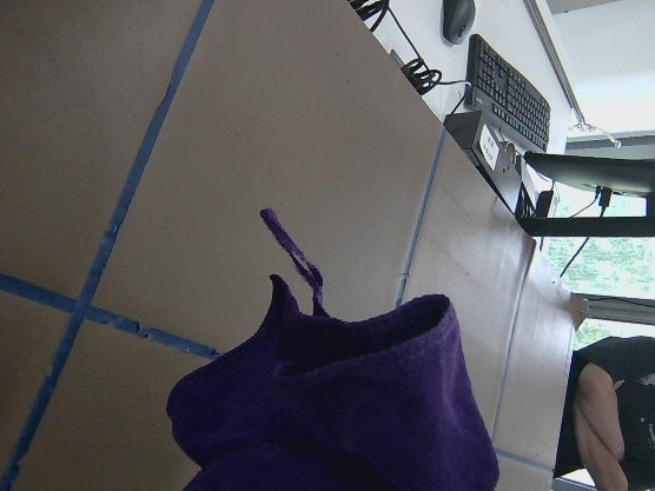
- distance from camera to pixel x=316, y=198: 57 cm
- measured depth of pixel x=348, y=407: 20 cm
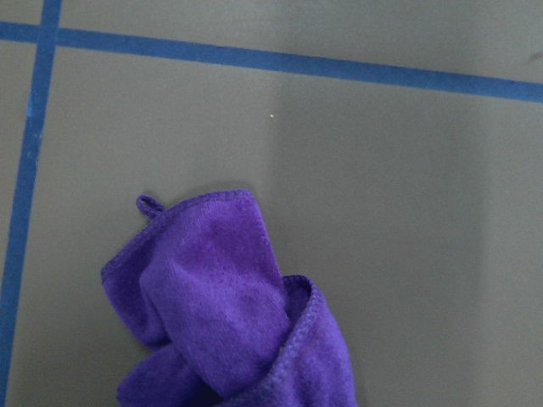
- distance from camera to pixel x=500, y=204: 21 cm
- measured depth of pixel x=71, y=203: 21 cm
